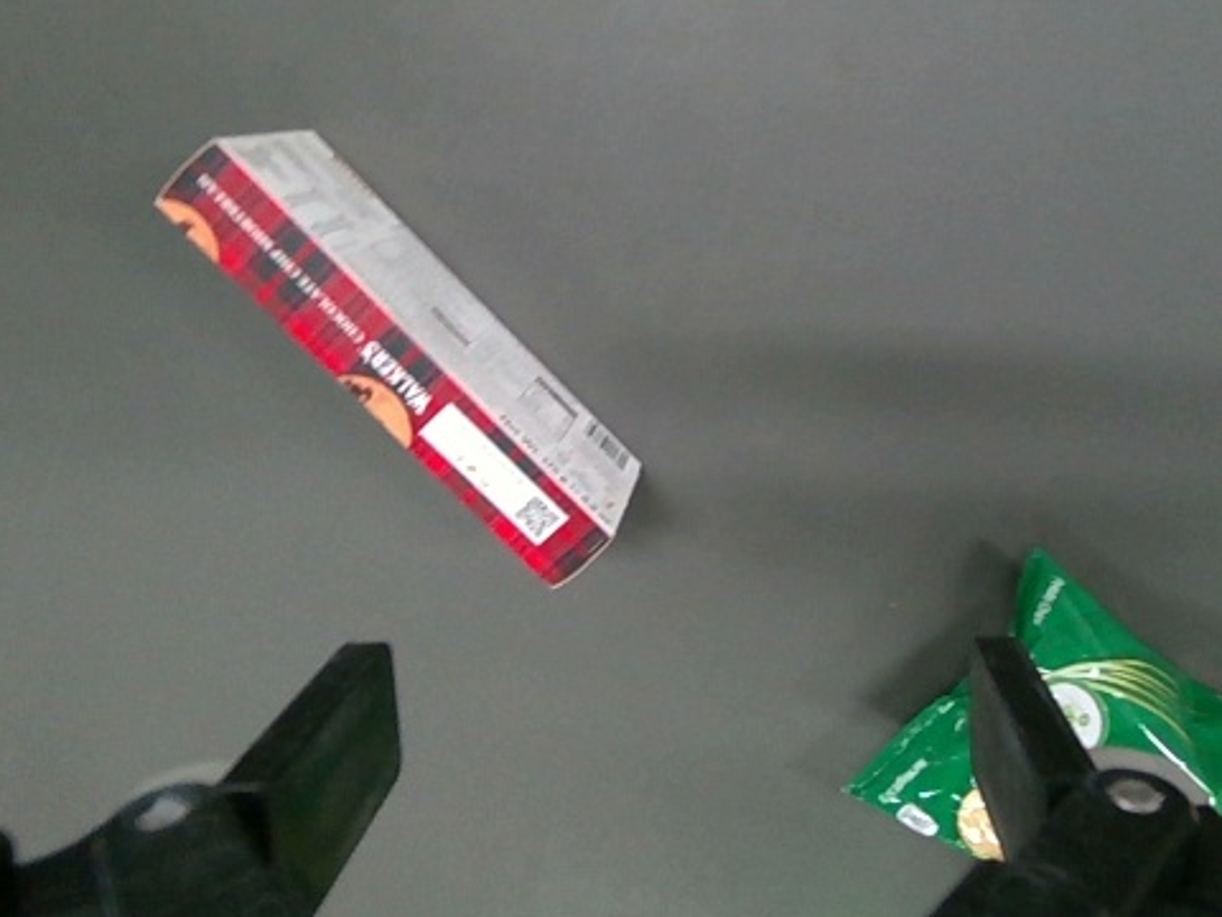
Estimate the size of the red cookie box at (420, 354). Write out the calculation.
Real size ≈ 23.9 cm
Edge pixels: (209, 143), (610, 544)
Apparent size = √((610 − 209)² + (544 − 143)²) = 567 px
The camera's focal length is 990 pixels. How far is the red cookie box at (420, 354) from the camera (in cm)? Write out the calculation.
Depth = focal length × real size ÷ apparent size = 990 × 23.9 ÷ 567 = 41.7 cm
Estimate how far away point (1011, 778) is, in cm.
12.3
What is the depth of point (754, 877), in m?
0.573
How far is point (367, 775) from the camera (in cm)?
13.8
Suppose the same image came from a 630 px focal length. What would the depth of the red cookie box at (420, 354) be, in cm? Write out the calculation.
Depth = focal length × real size ÷ apparent size = 630 × 23.9 ÷ 567 = 26.6 cm
